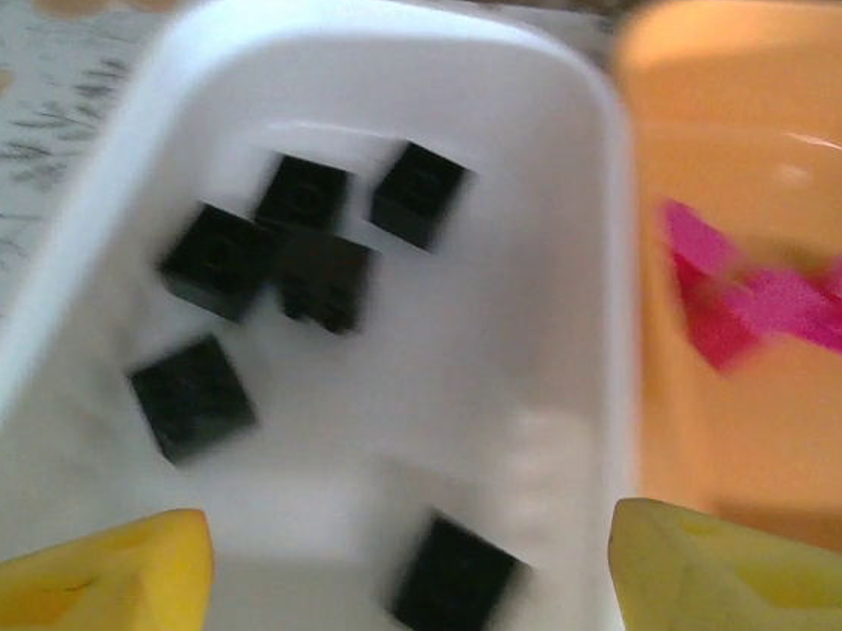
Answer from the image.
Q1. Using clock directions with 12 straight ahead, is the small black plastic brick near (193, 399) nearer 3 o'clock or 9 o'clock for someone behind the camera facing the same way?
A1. 9 o'clock

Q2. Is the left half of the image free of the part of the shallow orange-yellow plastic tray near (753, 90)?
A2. yes

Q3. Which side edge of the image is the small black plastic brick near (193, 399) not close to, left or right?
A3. right

